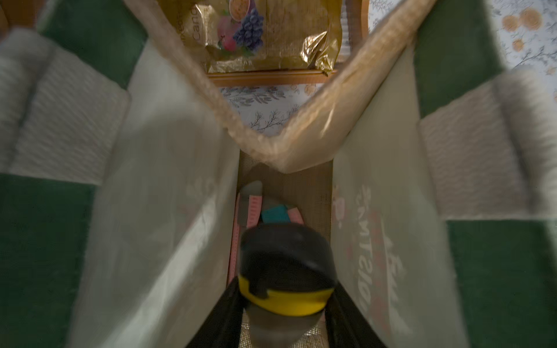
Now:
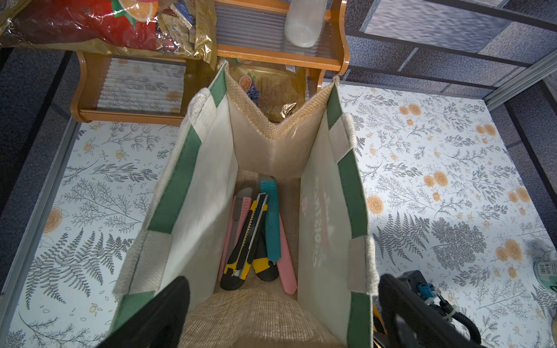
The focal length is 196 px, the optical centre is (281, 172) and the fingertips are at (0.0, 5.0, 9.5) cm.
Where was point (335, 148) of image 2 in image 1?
[442, 174]
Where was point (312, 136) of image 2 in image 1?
[361, 106]
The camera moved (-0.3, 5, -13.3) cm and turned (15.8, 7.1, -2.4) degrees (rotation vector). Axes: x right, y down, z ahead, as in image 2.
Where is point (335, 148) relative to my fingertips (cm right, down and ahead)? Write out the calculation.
In image 1: (442, 174)
Lens distortion: small
With the camera's turn undone = (442, 174) rotated by (-15.8, -7.1, 2.4) degrees = (409, 233)
Shift in y = 233 − 148 = 85 px
Pixels from centre = 233 − 172 = 61 px
Depth = (focal length × move down − pixels from centre × move ahead) / shift = (196 × 5 − 61 × (-13.3)) / 85 = (980 − (-811.3)) / 85 = 1791.3 / 85 = 21.1 cm
Right of the camera ≈ 5.8 cm
Down from the camera ≈ -2.4 cm
From the fingertips = (right, down, depth) − fingertips = (5.8, -2.4, 21.1) − (0.0, 5.0, 9.5) = (5.8, -7.4, 11.6) cm
Is that point where the fingertips would close? no
